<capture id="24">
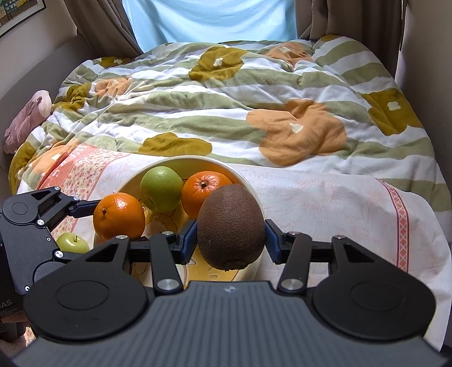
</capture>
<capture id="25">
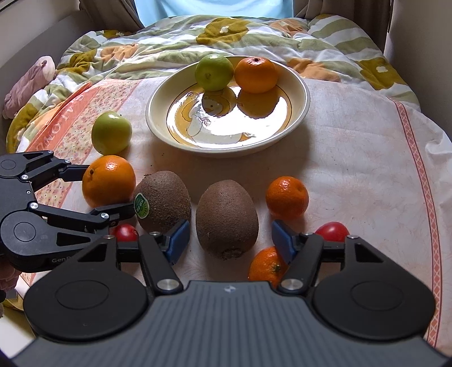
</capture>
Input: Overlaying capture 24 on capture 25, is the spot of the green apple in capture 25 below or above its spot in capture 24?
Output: above
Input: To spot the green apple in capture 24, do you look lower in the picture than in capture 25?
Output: yes
